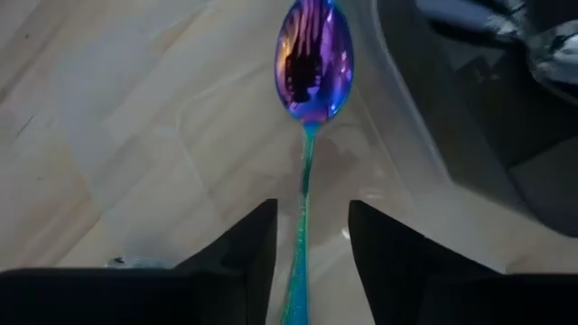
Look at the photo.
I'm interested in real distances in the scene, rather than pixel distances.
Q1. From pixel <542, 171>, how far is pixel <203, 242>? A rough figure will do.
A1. 8 inches

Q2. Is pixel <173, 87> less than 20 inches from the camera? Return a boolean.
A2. True

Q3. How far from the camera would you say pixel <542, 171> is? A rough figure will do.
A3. 7 inches

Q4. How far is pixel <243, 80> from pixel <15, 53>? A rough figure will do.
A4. 6 inches

